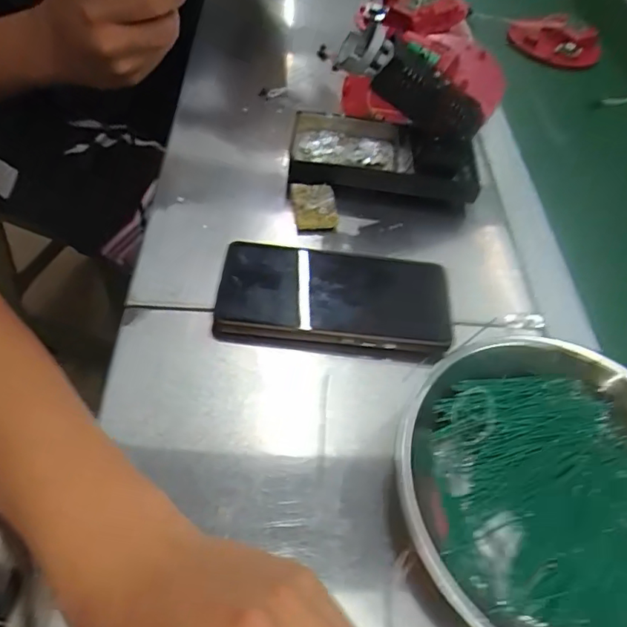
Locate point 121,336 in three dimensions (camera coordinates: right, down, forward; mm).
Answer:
(-125, 15, 353)

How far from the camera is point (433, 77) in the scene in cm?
41.7

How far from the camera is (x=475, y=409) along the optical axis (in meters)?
0.323

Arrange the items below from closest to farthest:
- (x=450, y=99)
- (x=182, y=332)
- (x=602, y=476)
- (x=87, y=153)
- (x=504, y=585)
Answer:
(x=504, y=585), (x=602, y=476), (x=182, y=332), (x=450, y=99), (x=87, y=153)

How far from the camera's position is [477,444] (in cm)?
31.4

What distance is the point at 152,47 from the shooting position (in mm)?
461

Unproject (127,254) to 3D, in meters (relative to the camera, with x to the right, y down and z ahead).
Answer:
(-0.233, -0.074, 0.677)

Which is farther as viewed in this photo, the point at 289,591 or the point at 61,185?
the point at 61,185

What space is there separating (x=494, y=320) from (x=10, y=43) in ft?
1.681

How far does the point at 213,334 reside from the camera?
36.7 centimetres

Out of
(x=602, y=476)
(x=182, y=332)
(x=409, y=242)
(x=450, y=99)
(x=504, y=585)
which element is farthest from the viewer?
(x=409, y=242)

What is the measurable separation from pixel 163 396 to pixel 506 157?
435 mm

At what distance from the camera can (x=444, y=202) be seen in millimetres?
468

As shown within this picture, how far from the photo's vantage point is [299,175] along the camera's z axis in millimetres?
457

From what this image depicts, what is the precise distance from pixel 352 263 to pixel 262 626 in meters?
0.267

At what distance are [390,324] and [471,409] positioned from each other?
0.258 feet

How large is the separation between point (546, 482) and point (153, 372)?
0.249 metres

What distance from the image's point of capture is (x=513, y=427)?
31.8cm

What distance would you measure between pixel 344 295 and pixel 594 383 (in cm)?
17.7

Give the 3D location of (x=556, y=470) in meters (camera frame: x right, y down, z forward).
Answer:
(0.145, 0.093, 0.310)

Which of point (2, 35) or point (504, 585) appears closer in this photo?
point (504, 585)

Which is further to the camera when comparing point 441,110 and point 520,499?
point 441,110

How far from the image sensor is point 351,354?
369 millimetres
